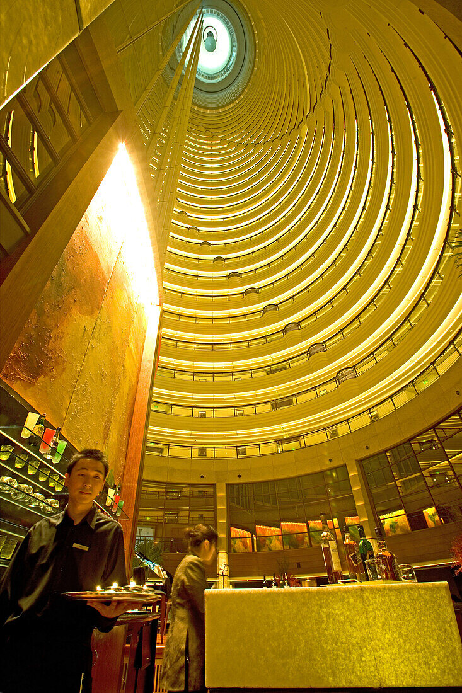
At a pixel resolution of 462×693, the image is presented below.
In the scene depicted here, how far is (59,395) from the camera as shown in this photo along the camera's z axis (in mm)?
3115

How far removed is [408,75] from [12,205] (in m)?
16.2

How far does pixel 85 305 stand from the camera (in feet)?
11.6

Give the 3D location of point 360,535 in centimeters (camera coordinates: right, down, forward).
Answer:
(91, 133, 242)

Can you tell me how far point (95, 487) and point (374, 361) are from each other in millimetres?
17955

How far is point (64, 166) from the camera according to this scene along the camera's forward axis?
9.30 ft

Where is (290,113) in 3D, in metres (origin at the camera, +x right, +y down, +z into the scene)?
(5.02, -19.72, 29.08)

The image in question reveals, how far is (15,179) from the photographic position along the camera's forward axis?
2293 millimetres

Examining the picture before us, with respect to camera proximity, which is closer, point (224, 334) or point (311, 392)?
point (311, 392)

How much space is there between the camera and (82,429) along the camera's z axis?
3.55 metres

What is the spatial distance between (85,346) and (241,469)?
15.9 metres

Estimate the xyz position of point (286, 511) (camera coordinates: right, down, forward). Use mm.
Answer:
(2738, 8168, 16953)

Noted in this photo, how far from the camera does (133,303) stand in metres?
5.05

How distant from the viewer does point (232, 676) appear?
1596mm

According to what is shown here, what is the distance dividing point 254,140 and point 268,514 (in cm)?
3595

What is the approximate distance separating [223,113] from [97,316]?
1892 inches

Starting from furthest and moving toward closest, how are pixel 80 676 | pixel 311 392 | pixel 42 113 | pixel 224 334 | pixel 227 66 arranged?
pixel 227 66 > pixel 224 334 > pixel 311 392 > pixel 42 113 > pixel 80 676

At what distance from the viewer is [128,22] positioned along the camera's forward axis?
6.17 metres

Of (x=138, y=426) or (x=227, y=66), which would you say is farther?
(x=227, y=66)

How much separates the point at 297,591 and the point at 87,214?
3619 mm

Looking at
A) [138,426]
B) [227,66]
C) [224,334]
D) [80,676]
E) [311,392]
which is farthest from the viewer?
[227,66]

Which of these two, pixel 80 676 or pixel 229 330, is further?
pixel 229 330

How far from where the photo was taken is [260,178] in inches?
1309
